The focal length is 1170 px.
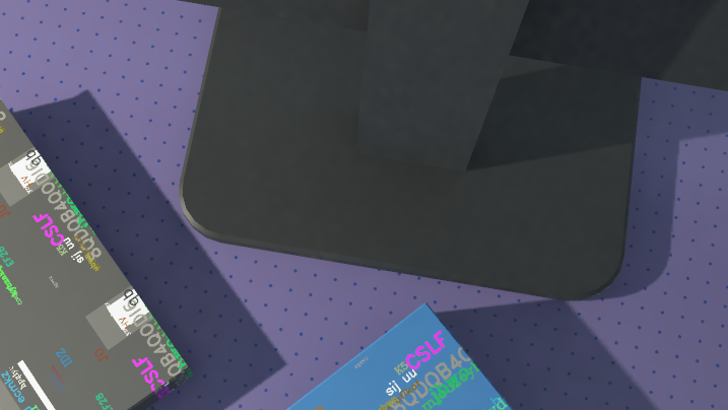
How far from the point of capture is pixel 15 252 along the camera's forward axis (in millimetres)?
545

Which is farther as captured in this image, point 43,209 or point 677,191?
point 677,191

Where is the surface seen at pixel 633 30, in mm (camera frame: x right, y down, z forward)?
(108, -70, 468)

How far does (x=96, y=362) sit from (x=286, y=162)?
0.13 metres

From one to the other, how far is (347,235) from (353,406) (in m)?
0.09

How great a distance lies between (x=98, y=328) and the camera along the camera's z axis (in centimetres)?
53.5

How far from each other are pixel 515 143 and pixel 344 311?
0.391 feet

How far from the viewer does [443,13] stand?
424 mm

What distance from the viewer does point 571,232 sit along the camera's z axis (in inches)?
22.39

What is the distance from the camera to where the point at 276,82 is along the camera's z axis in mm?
586

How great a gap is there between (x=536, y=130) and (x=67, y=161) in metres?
0.23

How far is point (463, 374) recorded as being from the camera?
52.8cm

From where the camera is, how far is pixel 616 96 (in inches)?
23.29

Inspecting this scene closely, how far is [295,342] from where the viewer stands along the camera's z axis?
21.94 inches

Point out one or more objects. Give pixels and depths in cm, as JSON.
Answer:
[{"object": "box", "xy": [403, 401], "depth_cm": 52.4}]

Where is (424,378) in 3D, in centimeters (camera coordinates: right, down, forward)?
(2.8, 7.8, 52.7)
